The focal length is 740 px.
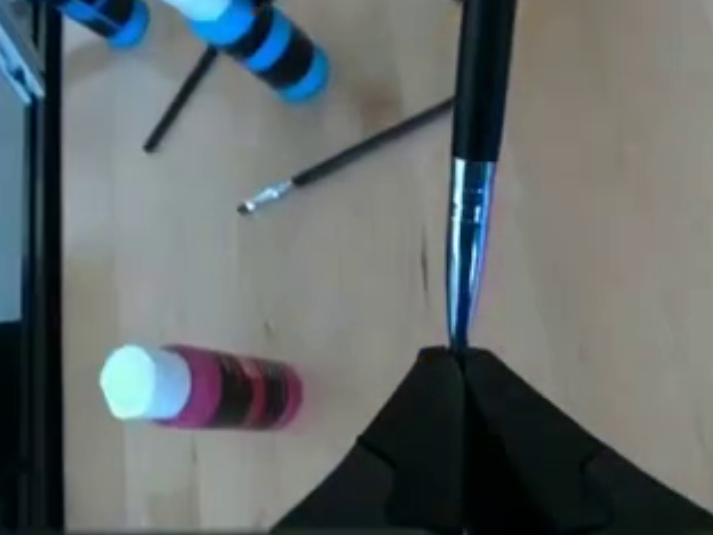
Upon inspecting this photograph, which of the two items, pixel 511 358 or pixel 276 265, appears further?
pixel 276 265

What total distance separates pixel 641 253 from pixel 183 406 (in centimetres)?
19.3

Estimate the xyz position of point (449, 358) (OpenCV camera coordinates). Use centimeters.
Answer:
(1.3, 1.2, 10.1)

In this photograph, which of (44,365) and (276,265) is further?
(44,365)

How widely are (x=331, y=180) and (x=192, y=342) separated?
4.46 inches

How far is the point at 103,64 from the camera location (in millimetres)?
476

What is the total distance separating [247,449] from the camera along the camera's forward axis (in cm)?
36.6

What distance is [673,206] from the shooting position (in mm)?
296

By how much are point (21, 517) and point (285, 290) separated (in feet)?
0.643

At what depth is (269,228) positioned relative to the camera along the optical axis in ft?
1.271

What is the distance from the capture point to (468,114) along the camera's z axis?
0.090 metres

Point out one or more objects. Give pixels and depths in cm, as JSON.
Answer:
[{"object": "paintbrush", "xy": [470, 124], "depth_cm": 9.1}]

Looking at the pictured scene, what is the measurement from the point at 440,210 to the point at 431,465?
0.280 m

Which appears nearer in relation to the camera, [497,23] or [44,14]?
[497,23]

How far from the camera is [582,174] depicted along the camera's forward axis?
31.6 centimetres

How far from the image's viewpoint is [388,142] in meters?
0.365

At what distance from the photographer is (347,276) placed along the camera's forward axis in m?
0.360

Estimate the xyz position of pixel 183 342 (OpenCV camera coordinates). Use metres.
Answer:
(-0.091, 0.040, 0.399)
